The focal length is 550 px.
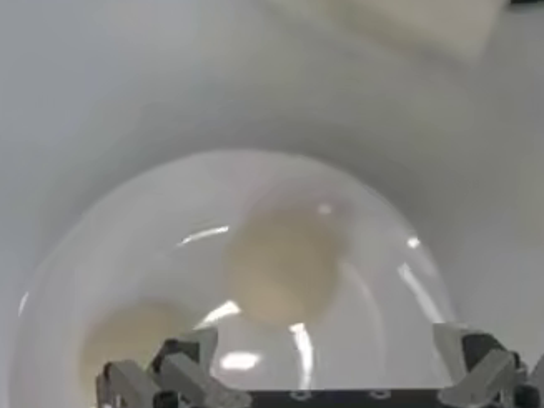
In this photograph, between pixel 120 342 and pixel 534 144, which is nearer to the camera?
pixel 120 342

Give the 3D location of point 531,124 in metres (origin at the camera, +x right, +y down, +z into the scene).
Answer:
(0.212, -0.065, 0.436)

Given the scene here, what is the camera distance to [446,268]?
0.429 m

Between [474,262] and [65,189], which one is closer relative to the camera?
[65,189]

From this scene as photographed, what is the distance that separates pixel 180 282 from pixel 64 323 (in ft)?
0.266

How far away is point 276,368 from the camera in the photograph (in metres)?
0.405

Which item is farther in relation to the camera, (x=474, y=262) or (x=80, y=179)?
(x=474, y=262)

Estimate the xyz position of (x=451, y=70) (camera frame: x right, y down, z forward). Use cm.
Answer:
(14.1, -10.4, 42.3)

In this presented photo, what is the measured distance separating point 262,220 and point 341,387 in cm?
14.2

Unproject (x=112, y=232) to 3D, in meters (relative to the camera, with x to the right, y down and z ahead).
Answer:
(-0.107, 0.019, 0.374)

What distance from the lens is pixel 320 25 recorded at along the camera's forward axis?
1.325ft

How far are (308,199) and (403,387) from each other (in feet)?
0.535

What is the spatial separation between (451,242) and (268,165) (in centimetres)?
16.0

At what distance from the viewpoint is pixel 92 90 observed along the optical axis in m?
0.381

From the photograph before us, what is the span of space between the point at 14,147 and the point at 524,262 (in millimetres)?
395

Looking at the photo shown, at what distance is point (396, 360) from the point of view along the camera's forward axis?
41.8 cm

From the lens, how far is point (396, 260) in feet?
1.335

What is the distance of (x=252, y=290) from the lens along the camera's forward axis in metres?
0.399

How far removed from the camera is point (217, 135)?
1.295ft

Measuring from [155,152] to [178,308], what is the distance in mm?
111

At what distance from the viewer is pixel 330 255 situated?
0.405 metres
